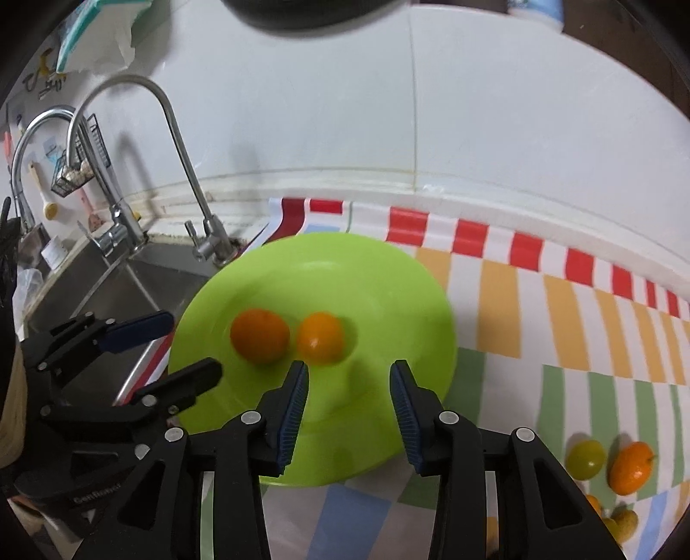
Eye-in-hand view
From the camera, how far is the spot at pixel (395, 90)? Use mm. 194
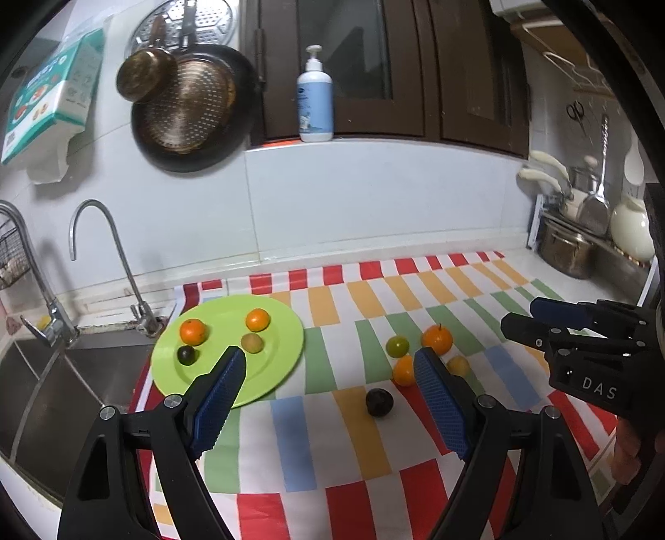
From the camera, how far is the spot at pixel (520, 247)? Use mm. 581
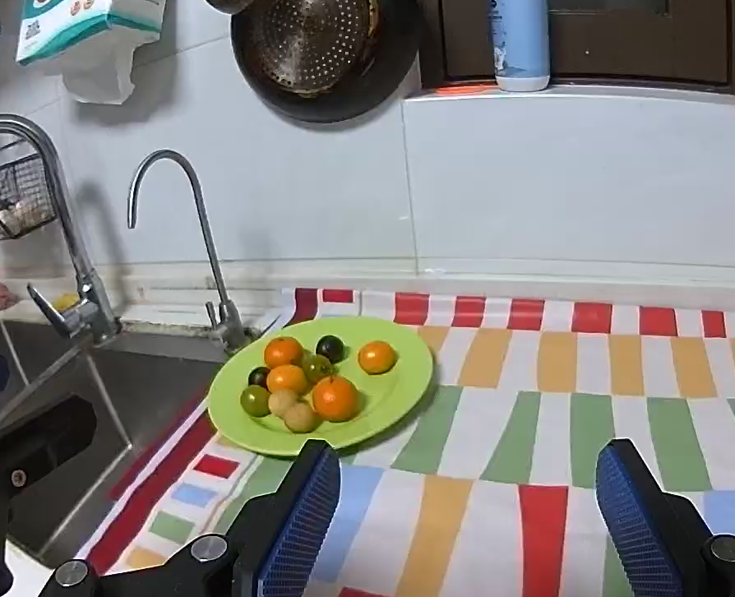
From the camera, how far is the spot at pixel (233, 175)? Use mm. 639
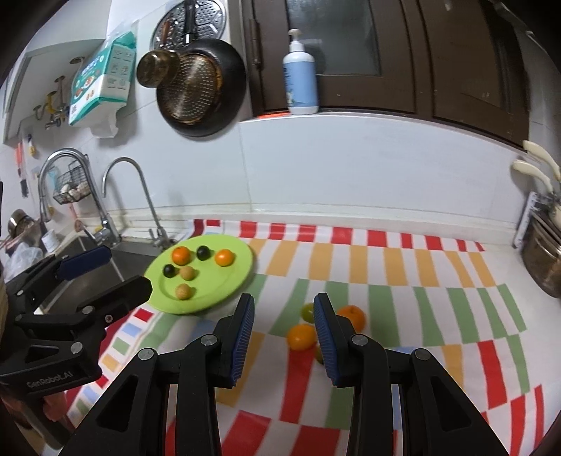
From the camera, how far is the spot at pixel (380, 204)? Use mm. 418
